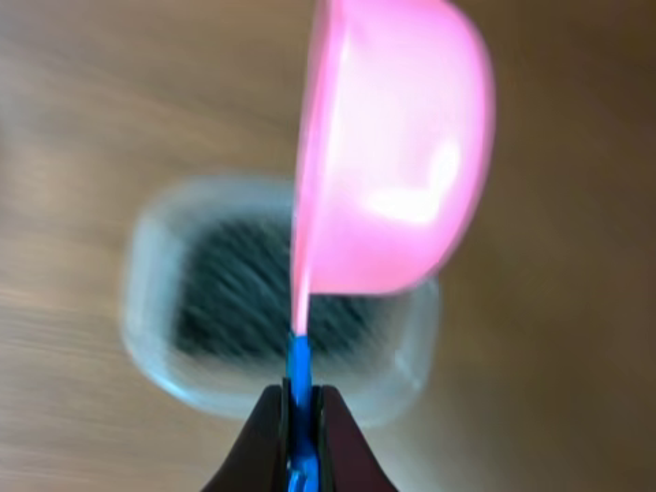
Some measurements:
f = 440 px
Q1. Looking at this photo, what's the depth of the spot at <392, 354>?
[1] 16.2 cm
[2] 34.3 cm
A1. 2

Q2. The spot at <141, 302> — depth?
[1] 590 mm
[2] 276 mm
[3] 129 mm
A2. 2

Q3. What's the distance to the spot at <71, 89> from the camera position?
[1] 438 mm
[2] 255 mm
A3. 2

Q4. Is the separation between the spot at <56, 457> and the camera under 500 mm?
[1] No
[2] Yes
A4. 2

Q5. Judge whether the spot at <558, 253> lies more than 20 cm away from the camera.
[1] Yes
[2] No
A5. 1

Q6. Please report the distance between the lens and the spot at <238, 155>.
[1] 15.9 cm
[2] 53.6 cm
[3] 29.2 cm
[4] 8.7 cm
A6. 3

